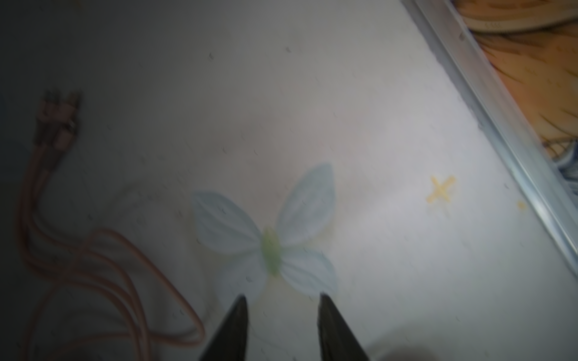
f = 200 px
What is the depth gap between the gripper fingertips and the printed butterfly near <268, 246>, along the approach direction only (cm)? Approximately 5 centimeters
